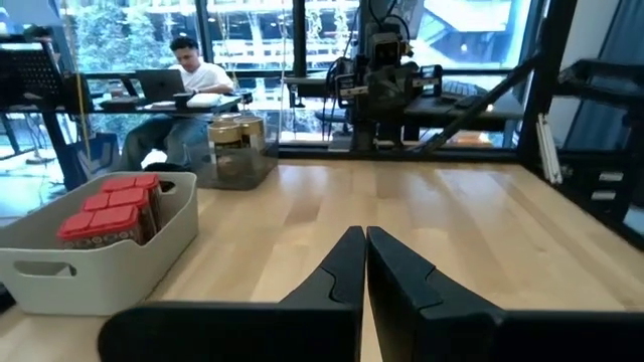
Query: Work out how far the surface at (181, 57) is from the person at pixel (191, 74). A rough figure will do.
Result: Roughly 17 centimetres.
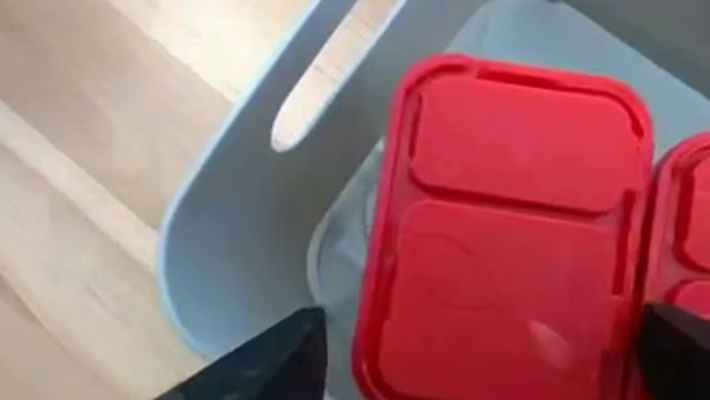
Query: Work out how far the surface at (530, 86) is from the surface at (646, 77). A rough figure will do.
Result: Roughly 9 centimetres.
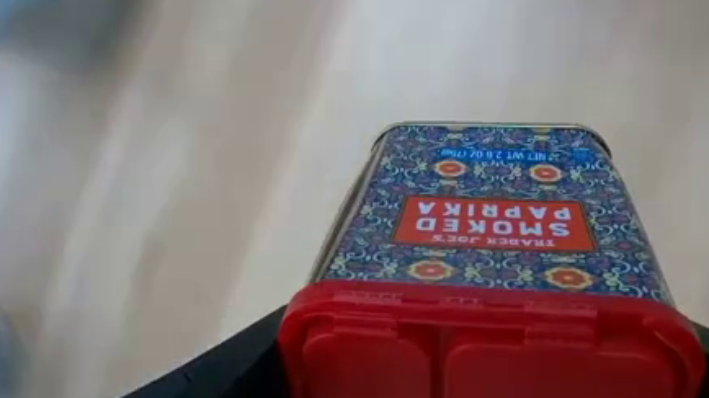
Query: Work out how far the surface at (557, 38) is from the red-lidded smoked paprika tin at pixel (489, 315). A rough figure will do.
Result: Roughly 24 centimetres.
